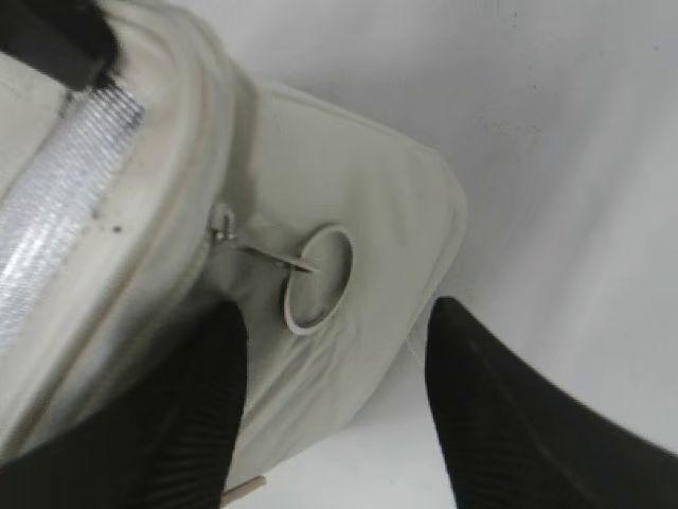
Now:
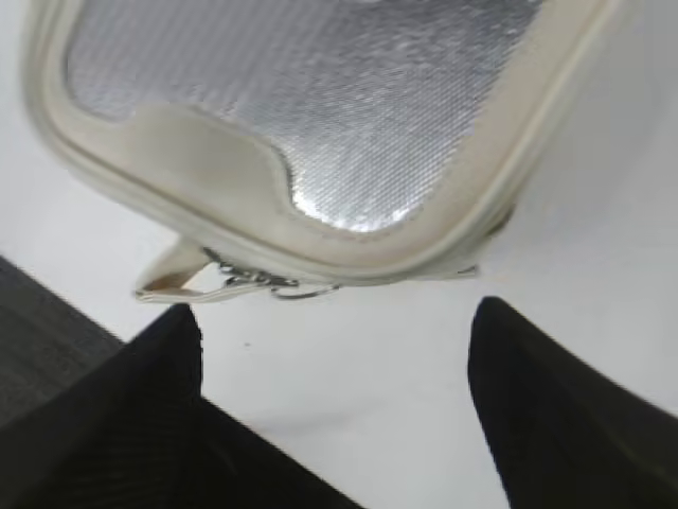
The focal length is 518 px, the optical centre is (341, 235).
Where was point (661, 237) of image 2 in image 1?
[586, 345]
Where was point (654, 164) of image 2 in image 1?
[573, 247]
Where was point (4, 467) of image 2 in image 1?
on the gripper
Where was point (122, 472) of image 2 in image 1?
on the gripper
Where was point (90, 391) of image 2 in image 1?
on the gripper
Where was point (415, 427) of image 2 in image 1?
out of view
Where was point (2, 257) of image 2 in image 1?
out of view
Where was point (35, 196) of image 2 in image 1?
out of view
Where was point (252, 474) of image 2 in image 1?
out of view
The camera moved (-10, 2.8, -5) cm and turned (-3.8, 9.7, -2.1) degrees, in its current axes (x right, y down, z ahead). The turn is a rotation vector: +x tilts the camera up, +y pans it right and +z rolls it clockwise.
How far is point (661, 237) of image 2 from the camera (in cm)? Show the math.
Match in image 1: (586, 345)
Lens distortion: small
With the camera's turn undone = (586, 345) rotated by (3.8, -9.7, 2.1) degrees = (480, 311)
Disparity in x = 480 - 661 = -181 px
Pixels from centre = 480 - 341 = 139 px
Depth = (focal length × move right - pixels from centre × move ahead) / disparity = (518 × (-10) - 139 × (-5)) / (-181) = (-5180 - (-695)) / (-181) = -4485 / (-181) = 24.8 cm
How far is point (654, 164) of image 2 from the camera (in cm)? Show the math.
Match in image 1: (573, 247)
Lens distortion: small
With the camera's turn undone = (573, 247) rotated by (3.8, -9.7, 2.1) degrees = (474, 219)
Disparity in x = 474 - 654 = -180 px
Pixels from centre = 474 - 341 = 133 px
Depth = (focal length × move right - pixels from centre × move ahead) / disparity = (518 × (-10) - 133 × (-5)) / (-180) = (-5180 - (-665)) / (-180) = -4515 / (-180) = 25.1 cm
